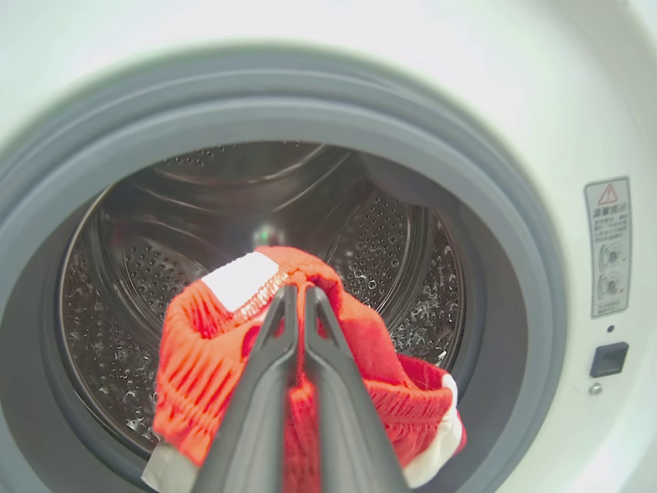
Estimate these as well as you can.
### How far is the surface at [528, 194] to the surface at [544, 48]?
1: 2.9 cm
2: 5.1 cm
3: 1.6 cm
4: 0.9 cm
2

### Which of these is closer to the viewer: the surface at [227, 27] or the surface at [632, 437]?
1: the surface at [227, 27]
2: the surface at [632, 437]
1

### How far into the scene is the surface at [486, 442], counting from the camera?
1: 27.5 cm
2: 19.1 cm
2

### Estimate the camera's range to the surface at [544, 48].
1: 8.2 cm
2: 12.4 cm
2

